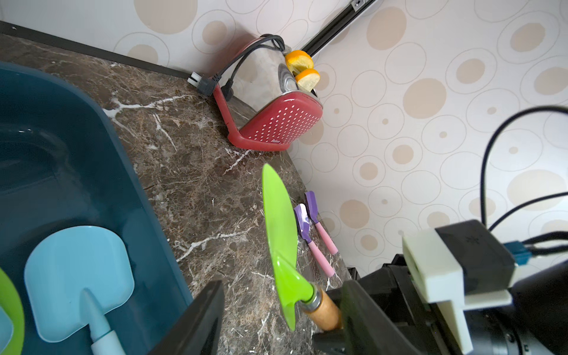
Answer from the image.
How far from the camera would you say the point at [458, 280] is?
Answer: 11.0 cm from the camera.
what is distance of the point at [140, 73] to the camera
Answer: About 36.0 cm from the camera.
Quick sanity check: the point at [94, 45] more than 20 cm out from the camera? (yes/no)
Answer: yes
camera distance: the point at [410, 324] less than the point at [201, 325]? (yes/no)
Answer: no
